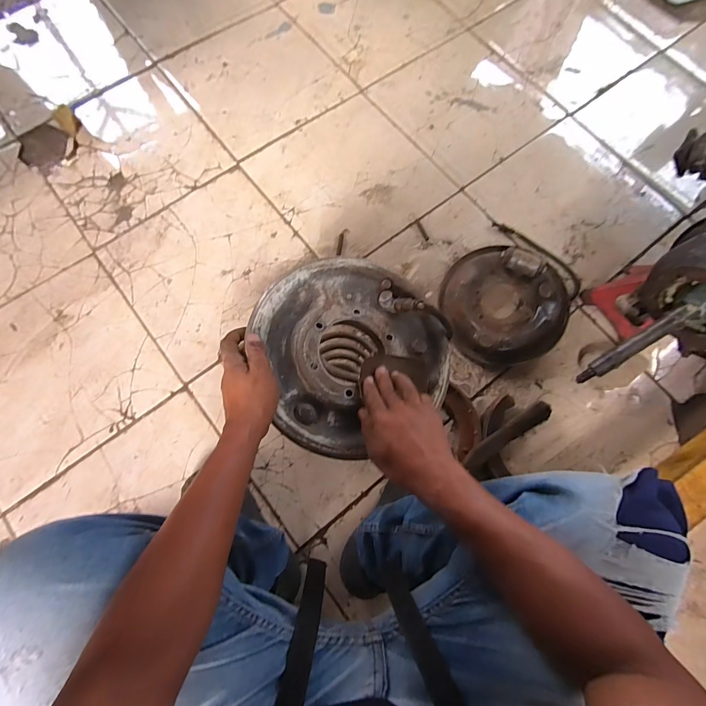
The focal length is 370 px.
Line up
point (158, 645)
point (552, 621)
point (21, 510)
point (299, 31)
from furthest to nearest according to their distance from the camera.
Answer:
1. point (299, 31)
2. point (21, 510)
3. point (552, 621)
4. point (158, 645)

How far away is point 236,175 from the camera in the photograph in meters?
0.93

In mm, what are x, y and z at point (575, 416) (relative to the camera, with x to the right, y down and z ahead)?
(479, 137, 789)

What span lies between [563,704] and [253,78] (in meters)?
1.35

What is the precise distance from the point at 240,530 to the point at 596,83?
1.42 meters

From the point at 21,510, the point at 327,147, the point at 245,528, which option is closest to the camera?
the point at 245,528

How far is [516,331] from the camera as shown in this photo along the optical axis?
0.80 m

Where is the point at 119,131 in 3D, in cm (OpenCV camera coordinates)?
(-59.8, -56.9, 94.2)

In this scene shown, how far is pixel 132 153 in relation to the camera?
0.94 metres

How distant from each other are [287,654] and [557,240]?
0.97 meters

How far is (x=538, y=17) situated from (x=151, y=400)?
1496 mm

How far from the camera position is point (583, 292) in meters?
0.86

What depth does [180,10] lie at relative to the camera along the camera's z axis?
1071 millimetres

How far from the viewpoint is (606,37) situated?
107.6 cm

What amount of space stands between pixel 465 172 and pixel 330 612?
3.379 ft

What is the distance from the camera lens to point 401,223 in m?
0.90

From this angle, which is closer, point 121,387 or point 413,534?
point 413,534

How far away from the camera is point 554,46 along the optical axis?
1068 mm

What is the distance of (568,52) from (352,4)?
64.2 cm

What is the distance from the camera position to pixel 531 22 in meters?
1.09

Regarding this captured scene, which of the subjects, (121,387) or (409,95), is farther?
(409,95)

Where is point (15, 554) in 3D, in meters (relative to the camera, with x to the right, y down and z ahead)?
(-0.278, 0.166, 0.302)

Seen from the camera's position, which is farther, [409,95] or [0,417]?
[409,95]
